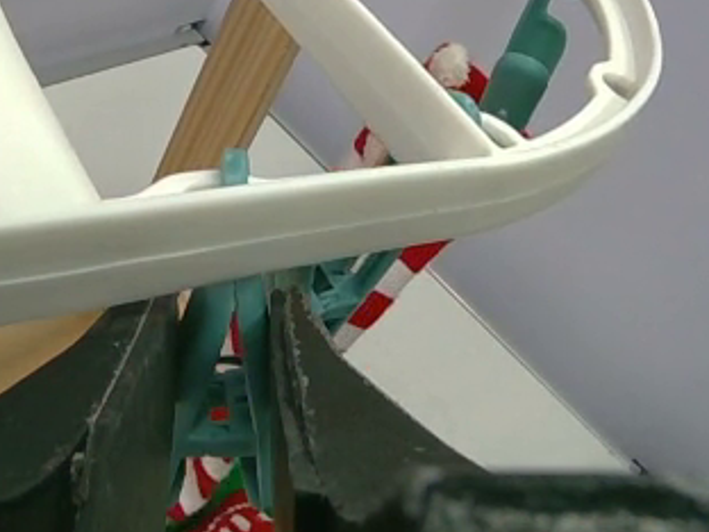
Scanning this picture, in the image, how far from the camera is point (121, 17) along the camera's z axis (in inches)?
33.11

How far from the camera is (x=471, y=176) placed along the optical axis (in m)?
0.153

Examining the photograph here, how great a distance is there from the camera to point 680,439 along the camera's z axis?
873 millimetres

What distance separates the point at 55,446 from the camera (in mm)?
78

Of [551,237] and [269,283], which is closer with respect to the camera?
[269,283]

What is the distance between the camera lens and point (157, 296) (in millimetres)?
124

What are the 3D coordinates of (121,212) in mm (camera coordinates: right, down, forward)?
(-30, -7, 113)

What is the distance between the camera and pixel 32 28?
2.476ft

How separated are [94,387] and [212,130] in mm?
450

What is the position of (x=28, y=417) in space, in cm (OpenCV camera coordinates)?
(-3.2, 1.5, 8.6)

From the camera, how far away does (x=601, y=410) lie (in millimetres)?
906

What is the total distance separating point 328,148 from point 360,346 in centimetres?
26.1

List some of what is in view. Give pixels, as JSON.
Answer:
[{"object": "teal clip", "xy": [223, 378]}]

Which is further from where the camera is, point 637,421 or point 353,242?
point 637,421

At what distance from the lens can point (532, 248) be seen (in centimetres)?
87.9

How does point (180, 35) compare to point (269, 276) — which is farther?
point (180, 35)

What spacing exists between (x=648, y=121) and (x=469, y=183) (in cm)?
67.1

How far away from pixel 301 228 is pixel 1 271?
0.147ft
